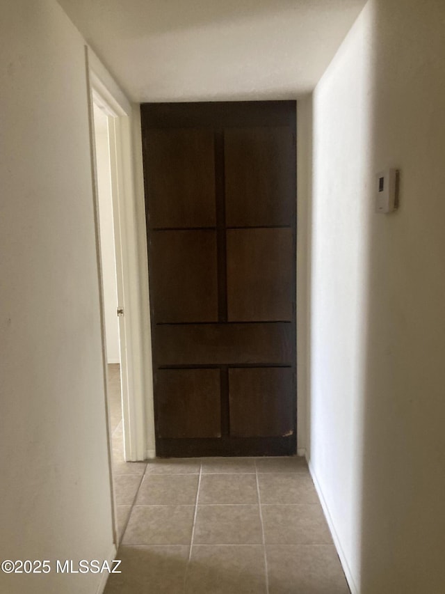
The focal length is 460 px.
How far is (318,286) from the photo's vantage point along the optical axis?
8.28 feet

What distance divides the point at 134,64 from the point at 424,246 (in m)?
1.58

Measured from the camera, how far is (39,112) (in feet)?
4.39

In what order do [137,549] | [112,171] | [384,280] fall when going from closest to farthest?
1. [384,280]
2. [137,549]
3. [112,171]

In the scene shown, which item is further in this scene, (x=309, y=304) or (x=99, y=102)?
(x=309, y=304)

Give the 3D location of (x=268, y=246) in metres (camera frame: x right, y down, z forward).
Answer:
(0.28, -0.31, 2.81)

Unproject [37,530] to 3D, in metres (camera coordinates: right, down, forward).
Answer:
(-0.50, 0.63, 1.24)

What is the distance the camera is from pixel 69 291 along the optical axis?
5.15 feet

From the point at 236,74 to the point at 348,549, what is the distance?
221 centimetres

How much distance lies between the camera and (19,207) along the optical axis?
3.89ft

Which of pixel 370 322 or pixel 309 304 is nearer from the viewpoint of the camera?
pixel 370 322

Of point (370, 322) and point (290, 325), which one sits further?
point (290, 325)

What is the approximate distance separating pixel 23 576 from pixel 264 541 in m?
1.31

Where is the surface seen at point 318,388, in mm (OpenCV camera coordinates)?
(538, 509, 2551)

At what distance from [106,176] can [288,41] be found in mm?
3402

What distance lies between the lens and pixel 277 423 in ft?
9.68

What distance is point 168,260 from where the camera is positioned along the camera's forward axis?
9.25 feet

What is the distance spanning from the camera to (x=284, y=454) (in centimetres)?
299

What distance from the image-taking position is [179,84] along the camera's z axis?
2373 mm

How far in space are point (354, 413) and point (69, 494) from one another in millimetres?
1083

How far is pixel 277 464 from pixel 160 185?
74.1 inches

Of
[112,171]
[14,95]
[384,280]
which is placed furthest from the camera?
[112,171]

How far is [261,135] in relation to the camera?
2734 millimetres
